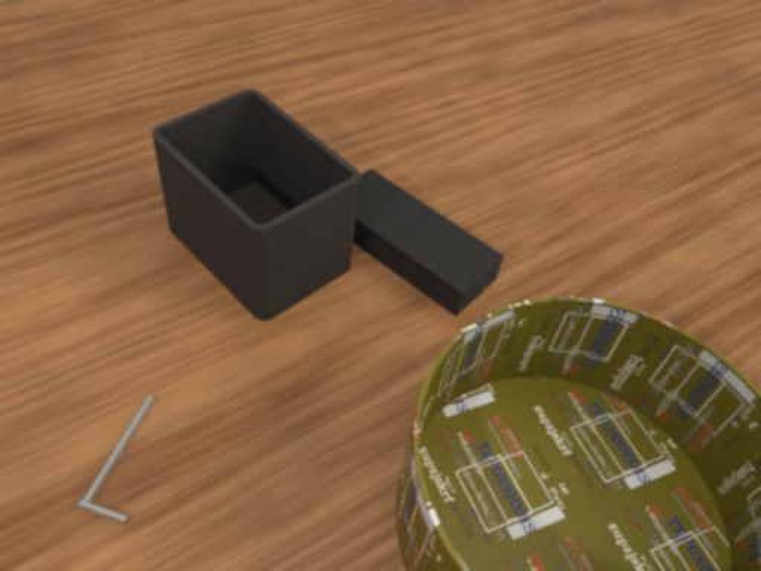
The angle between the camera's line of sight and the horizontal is 50 degrees.
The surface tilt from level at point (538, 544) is 0 degrees.
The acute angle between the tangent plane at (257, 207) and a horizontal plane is 0 degrees.
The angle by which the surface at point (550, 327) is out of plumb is 1 degree.
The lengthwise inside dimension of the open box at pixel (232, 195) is 7.0 centimetres.
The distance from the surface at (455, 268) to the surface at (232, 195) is 11.7 centimetres.
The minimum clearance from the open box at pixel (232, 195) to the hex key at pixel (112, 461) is 5.4 centimetres.
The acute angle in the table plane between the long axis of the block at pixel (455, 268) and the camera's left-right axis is 41 degrees.
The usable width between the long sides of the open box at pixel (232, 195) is 4.8 centimetres.
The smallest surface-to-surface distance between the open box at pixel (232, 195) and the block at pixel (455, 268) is 0.7 centimetres.
